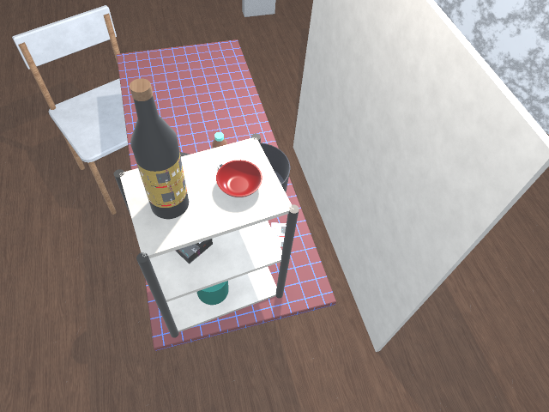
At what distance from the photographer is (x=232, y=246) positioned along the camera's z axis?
107.0 cm

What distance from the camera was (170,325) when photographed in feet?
3.554

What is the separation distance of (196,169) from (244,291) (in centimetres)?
45.8

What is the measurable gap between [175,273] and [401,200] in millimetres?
822

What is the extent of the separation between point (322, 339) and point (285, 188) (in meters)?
0.928

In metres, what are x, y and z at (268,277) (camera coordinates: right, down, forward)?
(-0.016, 0.211, 1.266)

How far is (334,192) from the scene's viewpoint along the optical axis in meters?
2.100

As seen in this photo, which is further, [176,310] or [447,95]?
[176,310]

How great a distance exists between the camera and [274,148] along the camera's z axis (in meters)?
1.422

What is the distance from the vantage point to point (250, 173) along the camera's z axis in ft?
2.992

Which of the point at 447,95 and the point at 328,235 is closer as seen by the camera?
the point at 447,95

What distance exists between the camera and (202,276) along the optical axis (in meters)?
1.020

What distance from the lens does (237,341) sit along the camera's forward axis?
196.9 centimetres

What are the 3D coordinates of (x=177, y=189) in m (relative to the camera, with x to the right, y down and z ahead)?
(-0.178, -0.031, 0.788)

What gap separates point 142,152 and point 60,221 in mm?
1828

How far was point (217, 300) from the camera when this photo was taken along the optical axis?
1192 mm

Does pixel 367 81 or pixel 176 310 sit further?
pixel 367 81
